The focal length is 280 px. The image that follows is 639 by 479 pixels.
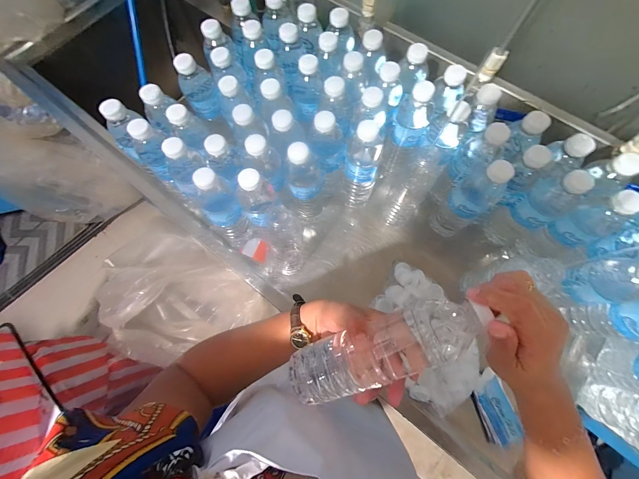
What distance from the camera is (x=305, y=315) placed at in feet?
1.13

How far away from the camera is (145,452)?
0.717 ft

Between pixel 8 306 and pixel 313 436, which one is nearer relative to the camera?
pixel 313 436

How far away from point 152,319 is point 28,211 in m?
1.06

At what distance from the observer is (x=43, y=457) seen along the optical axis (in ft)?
0.67

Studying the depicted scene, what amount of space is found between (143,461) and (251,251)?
379 mm

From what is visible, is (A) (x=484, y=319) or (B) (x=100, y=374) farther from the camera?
(B) (x=100, y=374)

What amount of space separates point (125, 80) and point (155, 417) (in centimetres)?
120.0

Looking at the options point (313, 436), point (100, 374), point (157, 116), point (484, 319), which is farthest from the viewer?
point (100, 374)

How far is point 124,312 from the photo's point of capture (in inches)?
30.89

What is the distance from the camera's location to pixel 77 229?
1.50 m

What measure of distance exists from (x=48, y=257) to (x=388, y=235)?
1889mm

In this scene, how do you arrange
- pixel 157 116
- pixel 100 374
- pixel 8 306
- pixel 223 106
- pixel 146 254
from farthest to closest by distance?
pixel 8 306, pixel 146 254, pixel 100 374, pixel 223 106, pixel 157 116

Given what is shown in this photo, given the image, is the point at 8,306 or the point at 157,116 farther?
the point at 8,306

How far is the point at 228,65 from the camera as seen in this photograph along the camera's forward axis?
18.50 inches

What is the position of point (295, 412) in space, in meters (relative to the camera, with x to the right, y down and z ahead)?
(-0.024, 0.172, 0.274)

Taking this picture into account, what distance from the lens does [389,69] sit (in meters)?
0.43

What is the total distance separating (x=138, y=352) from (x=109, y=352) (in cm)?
9.1

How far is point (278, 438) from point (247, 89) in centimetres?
53.5

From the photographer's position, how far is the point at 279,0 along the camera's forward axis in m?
0.50

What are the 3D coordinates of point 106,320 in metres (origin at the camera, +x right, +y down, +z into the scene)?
(-0.653, 0.247, 0.843)

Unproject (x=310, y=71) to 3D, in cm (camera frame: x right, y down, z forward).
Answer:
(-1.4, -27.7, 45.3)

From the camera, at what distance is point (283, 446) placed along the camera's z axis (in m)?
0.23
